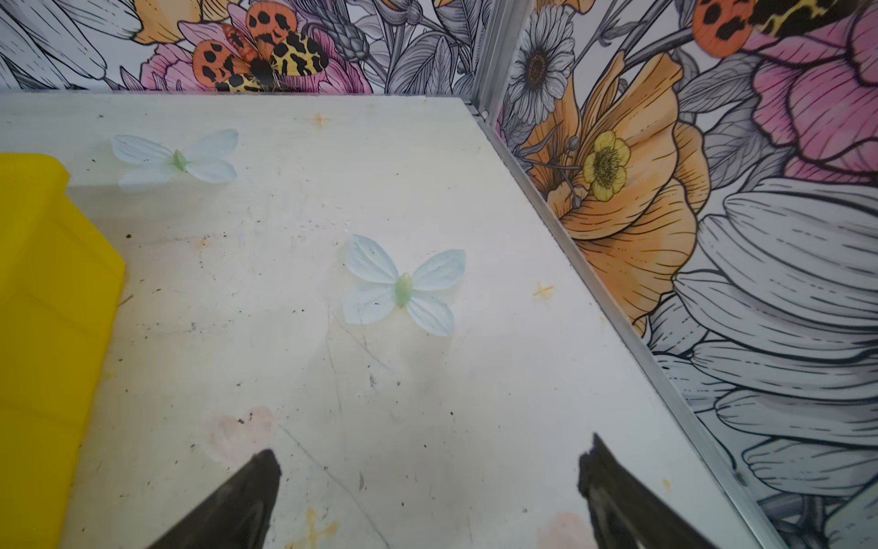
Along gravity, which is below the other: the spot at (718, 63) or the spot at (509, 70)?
the spot at (509, 70)
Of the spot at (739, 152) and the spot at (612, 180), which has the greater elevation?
the spot at (739, 152)
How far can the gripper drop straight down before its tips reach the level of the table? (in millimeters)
roughly 100 millimeters
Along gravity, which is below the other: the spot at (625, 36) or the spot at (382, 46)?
the spot at (382, 46)
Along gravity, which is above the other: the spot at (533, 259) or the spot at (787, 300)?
the spot at (787, 300)
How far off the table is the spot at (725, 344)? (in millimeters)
roughly 15 millimeters
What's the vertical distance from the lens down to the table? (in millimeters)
roughly 205 millimeters
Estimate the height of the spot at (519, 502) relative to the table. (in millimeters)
roughly 0 millimeters
